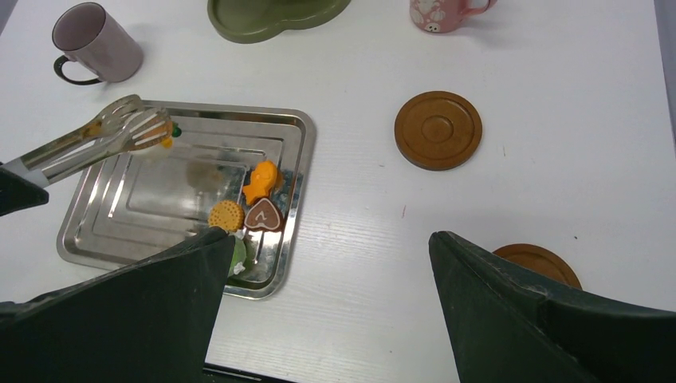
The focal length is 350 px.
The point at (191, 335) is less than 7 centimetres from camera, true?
no
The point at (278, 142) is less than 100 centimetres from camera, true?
yes
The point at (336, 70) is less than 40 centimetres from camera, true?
no
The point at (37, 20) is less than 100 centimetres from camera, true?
yes
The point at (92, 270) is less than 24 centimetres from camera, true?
no
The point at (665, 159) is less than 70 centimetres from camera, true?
yes
